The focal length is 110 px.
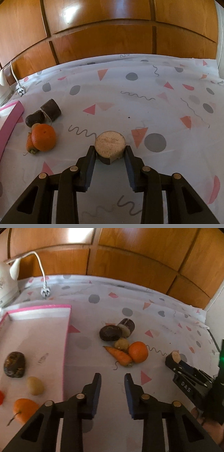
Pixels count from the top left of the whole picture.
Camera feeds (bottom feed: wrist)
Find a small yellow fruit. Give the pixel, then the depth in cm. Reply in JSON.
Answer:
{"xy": [35, 385], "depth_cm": 10.2}

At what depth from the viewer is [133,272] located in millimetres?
363

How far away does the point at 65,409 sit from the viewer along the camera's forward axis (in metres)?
0.057

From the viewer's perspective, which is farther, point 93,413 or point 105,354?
point 105,354

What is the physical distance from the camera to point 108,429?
0.351ft

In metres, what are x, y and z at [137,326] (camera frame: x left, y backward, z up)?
(-0.066, -0.265, 0.036)

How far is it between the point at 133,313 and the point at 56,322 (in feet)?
0.671

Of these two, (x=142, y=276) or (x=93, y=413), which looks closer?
(x=93, y=413)

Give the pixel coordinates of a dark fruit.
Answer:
[15, 364]

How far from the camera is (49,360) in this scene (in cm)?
14.8

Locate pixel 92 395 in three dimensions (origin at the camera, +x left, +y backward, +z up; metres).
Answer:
(0.016, -0.077, -0.045)

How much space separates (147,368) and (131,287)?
34.1 centimetres

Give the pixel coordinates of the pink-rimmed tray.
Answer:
(64, 338)

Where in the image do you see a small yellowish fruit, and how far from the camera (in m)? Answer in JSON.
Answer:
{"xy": [121, 344], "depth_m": 0.189}

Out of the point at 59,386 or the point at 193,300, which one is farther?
the point at 193,300

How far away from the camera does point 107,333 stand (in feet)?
0.642

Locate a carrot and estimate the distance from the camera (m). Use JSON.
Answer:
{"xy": [118, 356], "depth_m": 0.179}

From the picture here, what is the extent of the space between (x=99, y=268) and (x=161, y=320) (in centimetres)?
29.7

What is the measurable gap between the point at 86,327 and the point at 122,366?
11.0 centimetres

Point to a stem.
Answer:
(11, 420)

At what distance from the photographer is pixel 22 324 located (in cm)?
17.6

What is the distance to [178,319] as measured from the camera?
1.150 feet

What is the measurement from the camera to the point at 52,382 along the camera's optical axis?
128 mm
